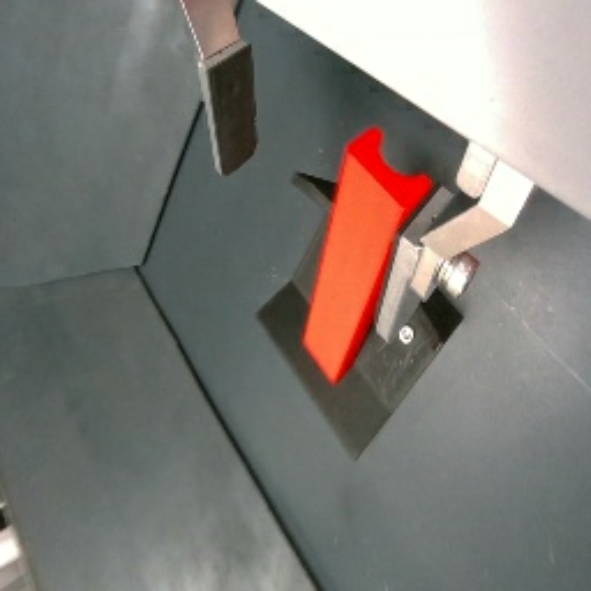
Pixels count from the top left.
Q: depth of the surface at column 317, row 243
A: about 0.305 meters
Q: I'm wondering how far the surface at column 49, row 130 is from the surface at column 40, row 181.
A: about 0.048 meters
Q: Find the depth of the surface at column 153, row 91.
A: about 0.361 meters
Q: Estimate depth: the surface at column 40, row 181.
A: about 0.397 meters
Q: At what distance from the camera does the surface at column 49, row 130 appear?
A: about 0.375 meters
